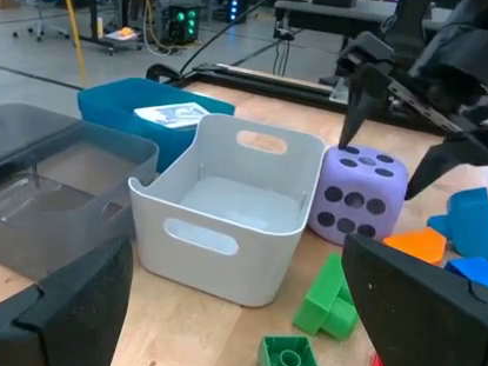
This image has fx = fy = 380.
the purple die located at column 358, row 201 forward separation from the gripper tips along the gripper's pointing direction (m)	0.242
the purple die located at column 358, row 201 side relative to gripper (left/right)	right
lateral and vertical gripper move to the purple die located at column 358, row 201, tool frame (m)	right by 0.141, down by 0.090
